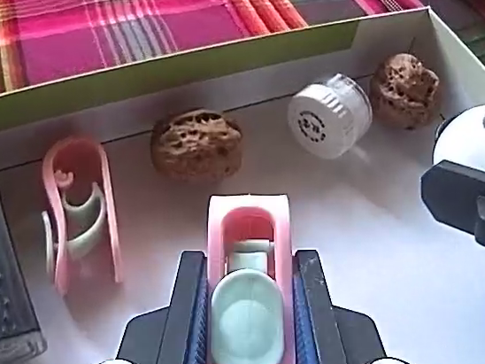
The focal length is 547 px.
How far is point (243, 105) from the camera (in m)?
0.208
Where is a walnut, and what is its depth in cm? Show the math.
Position in the image: (197, 143)
Opposite edges: (150, 147), (242, 147)
Size in the image = 242 − 150 = 92 px
Actual size ≈ 2.9 cm
Distance from the camera = focal length × actual size / size in the image = 547 × 2.9 / 92 = 17.2 cm
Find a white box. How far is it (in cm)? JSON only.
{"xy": [107, 82], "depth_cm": 17.0}
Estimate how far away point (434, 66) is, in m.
0.221
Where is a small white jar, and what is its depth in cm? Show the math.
Position in the image: (329, 112)
Opposite edges: (297, 141), (363, 91)
Size in the image = √((363 − 297)² + (141 − 91)²) = 83 px
Actual size ≈ 3.0 cm
Distance from the camera = focal length × actual size / size in the image = 547 × 3.0 / 83 = 19.8 cm
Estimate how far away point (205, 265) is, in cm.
10.9
